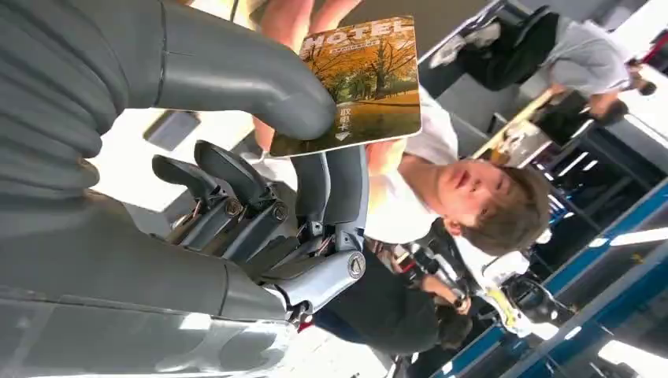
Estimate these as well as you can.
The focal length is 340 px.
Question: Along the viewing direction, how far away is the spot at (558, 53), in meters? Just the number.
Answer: 2.06

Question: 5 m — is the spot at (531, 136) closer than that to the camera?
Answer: yes

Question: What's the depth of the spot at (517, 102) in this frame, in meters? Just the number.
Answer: 2.54

